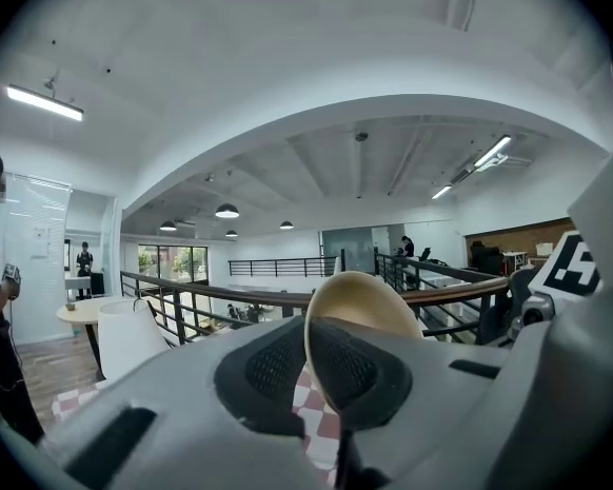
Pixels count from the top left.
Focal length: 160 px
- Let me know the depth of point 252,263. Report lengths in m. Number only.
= 7.53
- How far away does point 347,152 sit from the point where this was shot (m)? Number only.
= 3.45
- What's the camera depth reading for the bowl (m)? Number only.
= 0.14
